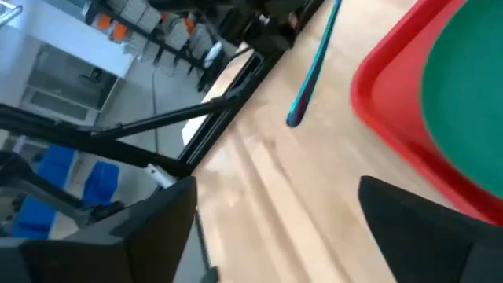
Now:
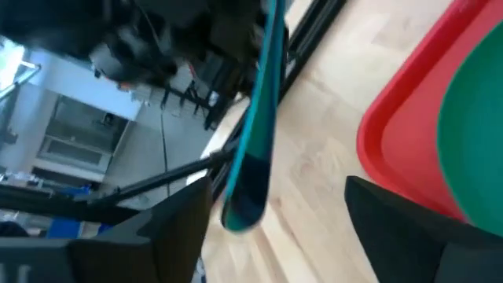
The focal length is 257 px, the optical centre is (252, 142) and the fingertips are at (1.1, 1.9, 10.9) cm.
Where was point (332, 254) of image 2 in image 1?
[317, 184]
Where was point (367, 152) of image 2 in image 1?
[359, 96]
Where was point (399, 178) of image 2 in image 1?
[388, 124]
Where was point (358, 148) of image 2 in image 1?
[352, 93]
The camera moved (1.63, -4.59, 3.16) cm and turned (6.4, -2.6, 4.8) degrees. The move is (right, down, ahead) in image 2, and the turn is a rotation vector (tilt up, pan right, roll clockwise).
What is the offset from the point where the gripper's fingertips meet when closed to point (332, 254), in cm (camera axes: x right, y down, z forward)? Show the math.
In image 1: (317, 184)
Lens distortion: small
Without the rotation = (317, 184) rotated by (-6.4, 2.6, -4.8) degrees = (336, 209)
Parallax in y = 209 - 254 = -45 px
Pixels from centre = 209 - 142 = 67 px
Depth = (focal length * move down - pixels from centre * move ahead) / parallax = (257 * (-4.59) - 67 * 3.16) / (-45) = (-1179.63 - 211.72) / (-45) = -1391.35 / (-45) = 30.9 cm
Right of the camera ≈ 9.7 cm
Down from the camera ≈ 13.6 cm
Offset = (right, down, depth) - fingertips = (9.7, 13.6, 30.9) - (1.1, 1.9, 10.9) = (8.6, 11.7, 20.0) cm
If I closed now, would that point be between the fingertips? no
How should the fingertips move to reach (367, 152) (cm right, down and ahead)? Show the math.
In image 1: (359, 96)
Lens distortion: small
Without the rotation = (359, 96) rotated by (-6.4, 2.6, -4.8) degrees = (368, 115)
Parallax in y = 115 - 152 = -37 px
Pixels from centre = 115 - 142 = -27 px
Depth = (focal length * move down - pixels from centre * move ahead) / parallax = (257 * (-4.59) - (-27) * 3.16) / (-37) = (-1179.63 - (-85.32)) / (-37) = -1094.31 / (-37) = 29.6 cm
Right of the camera = (x - centre x) * depth / focal length = (367 - 252) * 29.6 / 257 = 13.2 cm
Down from the camera = (y - centre y) * depth / focal length = (152 - 142) * 29.6 / 257 = 1.2 cm
Offset = (right, down, depth) - fingertips = (13.2, 1.2, 29.6) - (1.1, 1.9, 10.9) = (12.1, -0.7, 18.7) cm
If I closed now, would that point be between the fingertips? no
